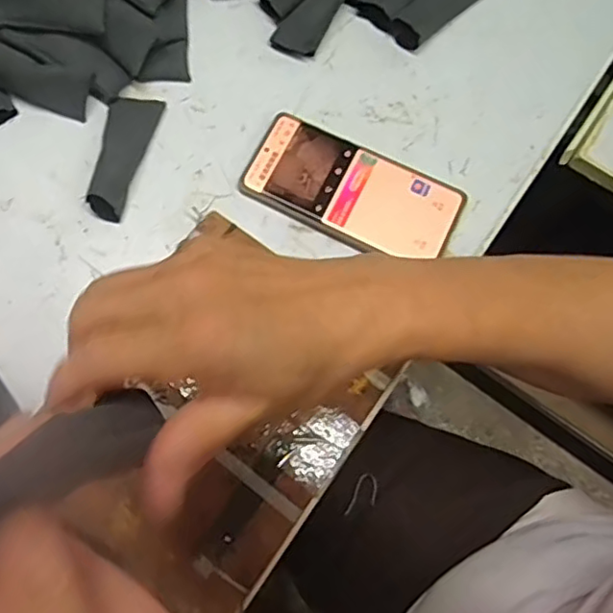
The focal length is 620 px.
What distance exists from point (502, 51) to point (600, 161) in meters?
0.124

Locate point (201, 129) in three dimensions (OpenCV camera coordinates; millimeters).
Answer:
(-86, -144, 484)

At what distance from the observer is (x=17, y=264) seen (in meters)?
0.439

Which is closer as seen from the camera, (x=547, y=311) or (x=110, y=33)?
(x=547, y=311)

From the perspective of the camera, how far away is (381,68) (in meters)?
0.513

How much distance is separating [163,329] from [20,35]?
0.381 meters

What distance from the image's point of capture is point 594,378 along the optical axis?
12.15 inches

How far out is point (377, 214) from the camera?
0.460 m

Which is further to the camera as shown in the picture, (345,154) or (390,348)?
(345,154)

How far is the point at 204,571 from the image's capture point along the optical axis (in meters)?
0.386

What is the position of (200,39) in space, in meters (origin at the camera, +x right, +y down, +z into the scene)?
(-0.091, -0.227, 0.502)

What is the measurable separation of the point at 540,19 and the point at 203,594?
526 mm

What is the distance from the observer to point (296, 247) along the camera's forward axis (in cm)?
46.8

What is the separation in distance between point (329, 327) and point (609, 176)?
1.220 feet

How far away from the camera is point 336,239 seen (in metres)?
0.464

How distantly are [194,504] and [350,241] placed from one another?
212 millimetres

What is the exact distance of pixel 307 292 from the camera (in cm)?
22.9

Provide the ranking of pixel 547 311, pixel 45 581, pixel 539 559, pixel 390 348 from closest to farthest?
1. pixel 45 581
2. pixel 390 348
3. pixel 547 311
4. pixel 539 559

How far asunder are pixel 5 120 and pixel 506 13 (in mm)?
430

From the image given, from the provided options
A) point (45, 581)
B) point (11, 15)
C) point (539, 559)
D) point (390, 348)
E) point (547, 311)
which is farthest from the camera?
point (11, 15)

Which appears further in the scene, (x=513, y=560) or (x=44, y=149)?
(x=44, y=149)

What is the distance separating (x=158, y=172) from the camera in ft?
1.538

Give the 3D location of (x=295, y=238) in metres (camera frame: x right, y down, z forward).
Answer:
(-0.010, -0.053, 0.468)
